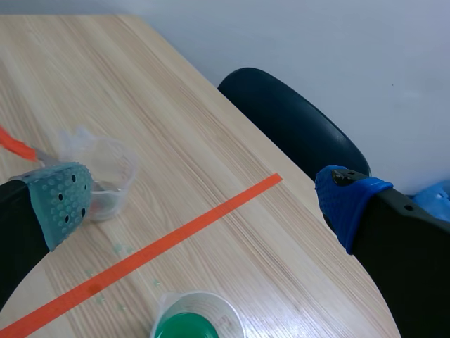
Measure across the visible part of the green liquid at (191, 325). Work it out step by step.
Real size: about 6.1 cm
Edges: (158, 325), (211, 325)
Size in pixels = 211 - 158 = 53 px
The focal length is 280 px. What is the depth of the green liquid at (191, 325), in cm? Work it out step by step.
Depth = focal length * real size / size in pixels = 280 * 6.1 / 53 = 32.2 cm
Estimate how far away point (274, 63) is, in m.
0.969
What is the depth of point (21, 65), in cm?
53.1
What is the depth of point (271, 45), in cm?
92.0
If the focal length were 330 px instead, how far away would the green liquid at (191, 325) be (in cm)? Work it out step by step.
Depth = focal length * real size / size in pixels = 330 * 6.1 / 53 = 38.0 cm
